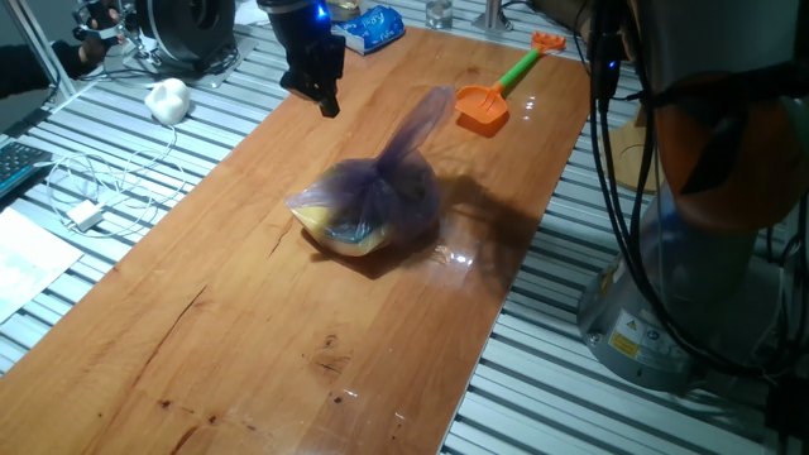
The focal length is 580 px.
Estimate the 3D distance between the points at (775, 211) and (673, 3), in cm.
19.3
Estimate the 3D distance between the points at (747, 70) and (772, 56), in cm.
2.0
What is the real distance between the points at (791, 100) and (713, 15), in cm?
9.3
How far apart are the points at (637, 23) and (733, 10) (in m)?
0.085
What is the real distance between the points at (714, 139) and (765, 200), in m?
0.066
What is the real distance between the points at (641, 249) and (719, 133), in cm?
23.4
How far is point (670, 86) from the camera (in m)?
0.497
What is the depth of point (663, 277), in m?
0.666
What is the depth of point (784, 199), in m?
0.484
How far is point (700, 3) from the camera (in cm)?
45.6
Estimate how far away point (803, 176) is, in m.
0.481
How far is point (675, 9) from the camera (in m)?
0.471
